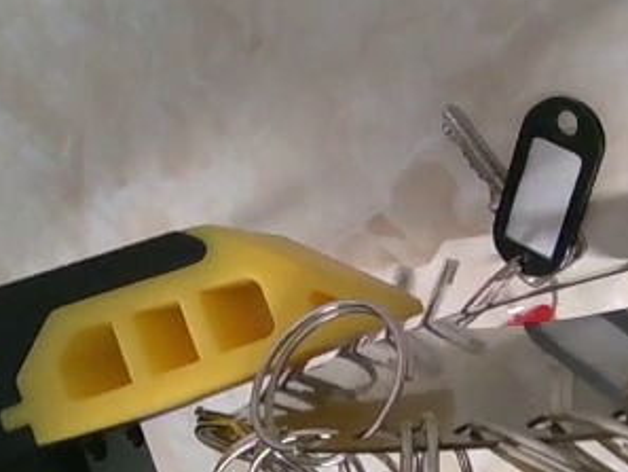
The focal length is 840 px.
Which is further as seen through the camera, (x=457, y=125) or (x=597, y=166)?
(x=457, y=125)

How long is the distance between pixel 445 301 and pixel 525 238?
0.040 m

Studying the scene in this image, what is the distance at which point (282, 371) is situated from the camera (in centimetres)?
13.0

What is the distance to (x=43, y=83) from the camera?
366 mm

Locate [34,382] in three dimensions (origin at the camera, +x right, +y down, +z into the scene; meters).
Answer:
(-0.042, 0.022, 0.131)

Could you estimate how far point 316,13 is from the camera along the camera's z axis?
0.242 meters

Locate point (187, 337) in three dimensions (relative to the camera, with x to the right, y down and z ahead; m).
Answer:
(-0.020, 0.016, 0.136)

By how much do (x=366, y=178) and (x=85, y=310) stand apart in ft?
0.432

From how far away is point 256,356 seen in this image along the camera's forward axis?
13.2cm

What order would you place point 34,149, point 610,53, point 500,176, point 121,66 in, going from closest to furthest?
1. point 610,53
2. point 500,176
3. point 121,66
4. point 34,149

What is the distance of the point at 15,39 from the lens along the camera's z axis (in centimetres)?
36.8

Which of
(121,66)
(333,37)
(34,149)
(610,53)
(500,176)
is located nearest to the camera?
(610,53)

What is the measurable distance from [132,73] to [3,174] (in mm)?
141

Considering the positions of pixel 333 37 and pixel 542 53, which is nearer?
pixel 542 53

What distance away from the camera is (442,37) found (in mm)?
214

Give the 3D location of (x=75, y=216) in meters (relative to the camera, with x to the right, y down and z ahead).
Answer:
(-0.107, -0.008, 0.390)

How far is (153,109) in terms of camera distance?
315 millimetres

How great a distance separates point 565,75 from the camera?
192 millimetres

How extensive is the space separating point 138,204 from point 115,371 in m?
0.214

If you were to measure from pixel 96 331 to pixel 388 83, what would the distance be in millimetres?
125

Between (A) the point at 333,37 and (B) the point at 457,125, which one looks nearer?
(B) the point at 457,125

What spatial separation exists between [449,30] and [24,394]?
0.446 ft

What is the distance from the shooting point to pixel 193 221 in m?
0.323
